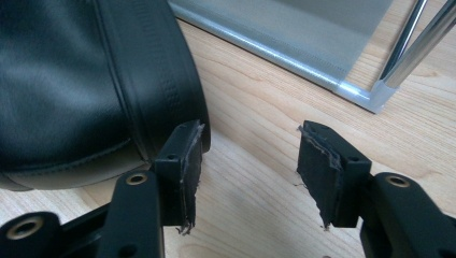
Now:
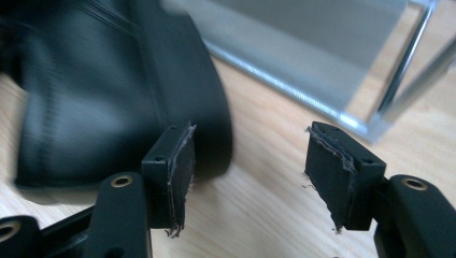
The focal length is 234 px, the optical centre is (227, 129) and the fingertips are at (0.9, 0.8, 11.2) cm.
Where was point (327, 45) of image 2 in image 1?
[325, 13]
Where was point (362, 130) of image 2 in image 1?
[365, 98]
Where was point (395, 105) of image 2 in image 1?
[397, 73]
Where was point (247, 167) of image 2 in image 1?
[238, 139]
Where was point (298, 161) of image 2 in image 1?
[295, 134]
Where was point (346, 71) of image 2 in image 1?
[347, 40]
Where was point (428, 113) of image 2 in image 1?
[436, 79]
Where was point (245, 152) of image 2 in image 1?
[236, 124]
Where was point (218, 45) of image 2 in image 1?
[202, 15]
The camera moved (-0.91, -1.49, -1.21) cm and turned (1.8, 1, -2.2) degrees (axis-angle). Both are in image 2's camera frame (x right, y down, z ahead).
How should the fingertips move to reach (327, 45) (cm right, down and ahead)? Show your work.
Same point in image 1: (325, 13)
Lens distortion: small
Corrected for the turn = (325, 13) rotated by (-1.8, -1, 2.2) degrees = (323, 26)
Parallax in y = 26 - 45 = -19 px
Pixels from centre = 26 - 129 = -103 px
Depth = (focal length · move down - pixels from centre · move ahead) / parallax = (234 · (-1.49) - (-103) · (-1.21)) / (-19) = (-348.66 - 124.63) / (-19) = -473.29 / (-19) = 24.9 cm
Right of the camera ≈ 10.8 cm
Down from the camera ≈ -9.0 cm
Offset = (right, down, depth) - fingertips = (10.8, -9.0, 24.9) - (0.9, 0.8, 11.2) = (9.9, -9.8, 13.7) cm
Is that point where the fingertips would close? no
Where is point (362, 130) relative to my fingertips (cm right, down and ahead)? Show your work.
Same point in image 1: (365, 98)
Lens distortion: small
Corrected for the turn = (365, 98) rotated by (-1.8, -1, 2.2) degrees = (360, 111)
Parallax in y = 111 - 130 = -19 px
Pixels from centre = 111 - 129 = -18 px
Depth = (focal length · move down - pixels from centre · move ahead) / parallax = (234 · (-1.49) - (-18) · (-1.21)) / (-19) = (-348.66 - 21.78) / (-19) = -370.44 / (-19) = 19.5 cm
Right of the camera ≈ 11.4 cm
Down from the camera ≈ 0.1 cm
Offset = (right, down, depth) - fingertips = (11.4, 0.1, 19.5) - (0.9, 0.8, 11.2) = (10.5, -0.7, 8.3) cm
Is that point where the fingertips would close? no
